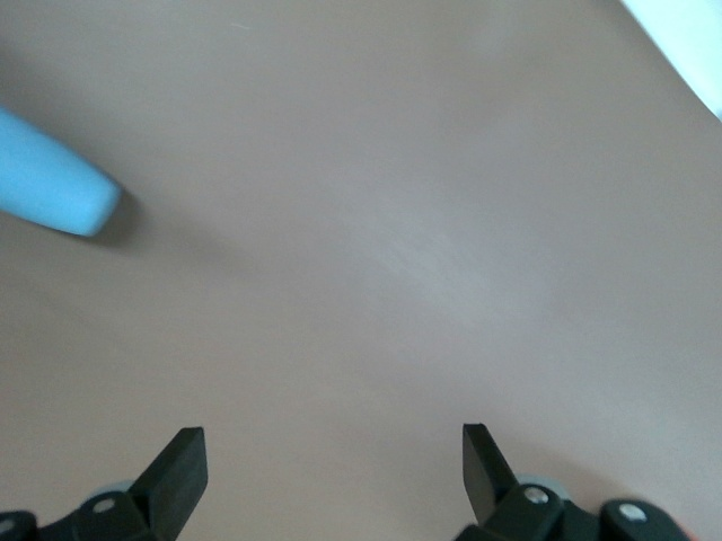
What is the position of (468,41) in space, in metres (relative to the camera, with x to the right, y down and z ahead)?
(0.110, -0.243, 0.454)

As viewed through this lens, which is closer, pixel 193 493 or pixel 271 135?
pixel 193 493

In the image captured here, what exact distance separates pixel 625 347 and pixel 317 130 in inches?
18.78

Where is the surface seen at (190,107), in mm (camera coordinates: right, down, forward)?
(-165, -157, 413)

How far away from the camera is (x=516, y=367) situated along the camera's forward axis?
21.32 inches

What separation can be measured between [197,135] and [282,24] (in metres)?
0.134

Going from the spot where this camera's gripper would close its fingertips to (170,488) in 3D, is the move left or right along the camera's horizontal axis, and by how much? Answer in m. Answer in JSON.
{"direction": "left", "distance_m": 0.044}

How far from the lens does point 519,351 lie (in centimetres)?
53.8

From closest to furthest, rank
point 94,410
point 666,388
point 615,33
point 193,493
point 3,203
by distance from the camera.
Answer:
point 193,493 → point 3,203 → point 94,410 → point 615,33 → point 666,388

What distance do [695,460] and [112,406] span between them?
77.9 cm

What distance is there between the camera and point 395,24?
43.7cm

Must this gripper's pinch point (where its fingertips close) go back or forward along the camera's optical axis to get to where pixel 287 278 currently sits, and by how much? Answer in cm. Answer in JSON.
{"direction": "forward", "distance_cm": 30.1}

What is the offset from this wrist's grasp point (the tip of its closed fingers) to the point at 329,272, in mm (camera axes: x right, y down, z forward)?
(-26, -60, 309)

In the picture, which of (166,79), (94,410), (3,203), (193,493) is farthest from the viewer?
(94,410)

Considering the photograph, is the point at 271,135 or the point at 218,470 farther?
the point at 218,470

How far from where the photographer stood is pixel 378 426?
1.706 feet

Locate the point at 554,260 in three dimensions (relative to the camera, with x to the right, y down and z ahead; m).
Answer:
(0.230, -0.014, 0.524)

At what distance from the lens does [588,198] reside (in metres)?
0.517

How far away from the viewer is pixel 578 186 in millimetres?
511

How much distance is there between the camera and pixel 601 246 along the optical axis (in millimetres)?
532

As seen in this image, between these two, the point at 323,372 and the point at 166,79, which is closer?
the point at 166,79

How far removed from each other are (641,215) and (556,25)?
248 millimetres

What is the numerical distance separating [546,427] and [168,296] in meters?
0.489

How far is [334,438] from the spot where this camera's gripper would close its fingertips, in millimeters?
374

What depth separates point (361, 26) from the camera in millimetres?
431

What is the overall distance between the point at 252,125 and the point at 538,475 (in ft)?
1.839

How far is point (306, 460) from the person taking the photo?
51.0cm
